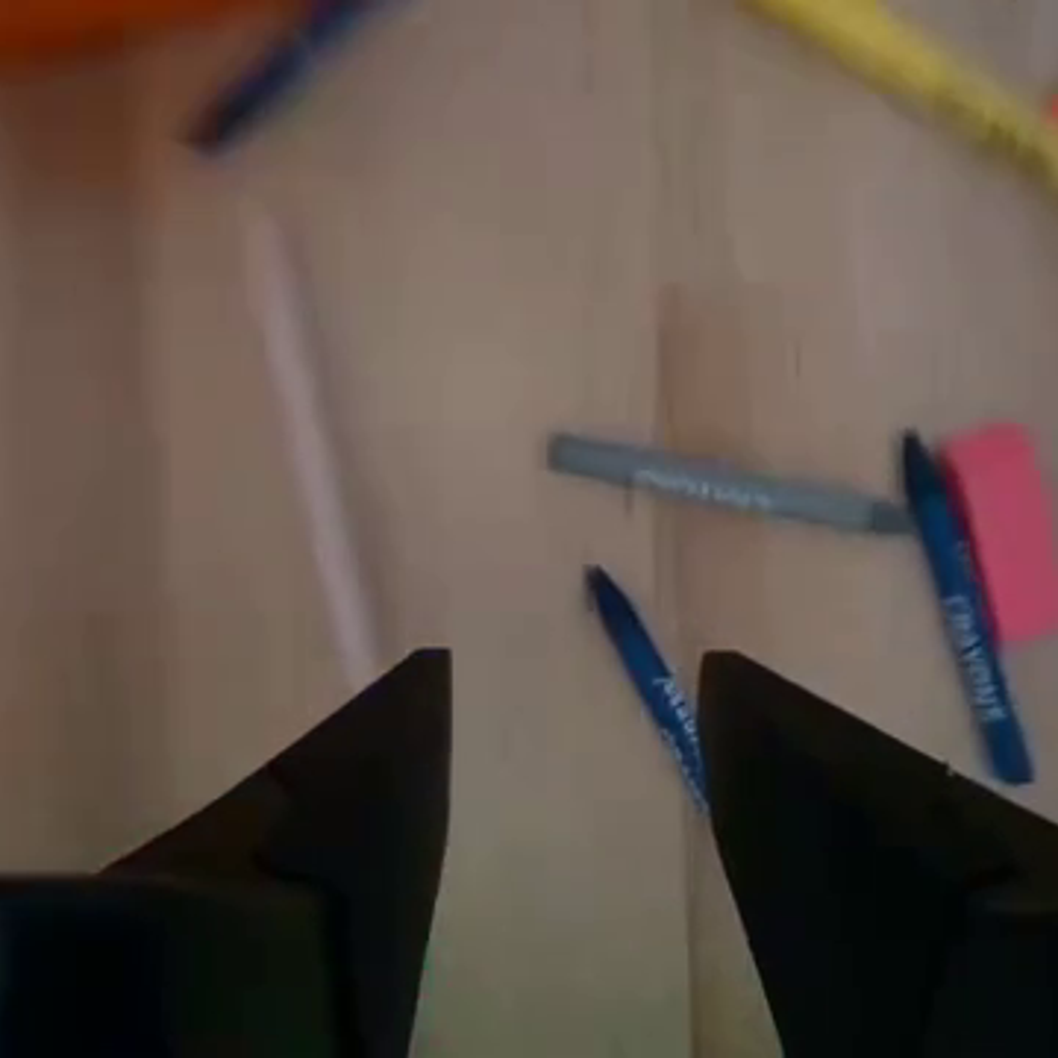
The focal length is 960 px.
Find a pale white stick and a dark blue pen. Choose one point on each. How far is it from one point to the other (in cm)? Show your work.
Pale white stick: at (274, 289), depth ≈ 20.2 cm
Dark blue pen: at (941, 527), depth ≈ 21.8 cm
Difference in the image plane ≈ 15.7 cm
Depth difference = 21.8 - 20.2 = 1.6 cm
Total distance = sqrt(difference in the image plane^2 + depth difference^2) = sqrt(15.7^2 + 1.6^2) = 15.8 cm
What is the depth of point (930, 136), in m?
0.219
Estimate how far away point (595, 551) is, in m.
0.213
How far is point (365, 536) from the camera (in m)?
0.206
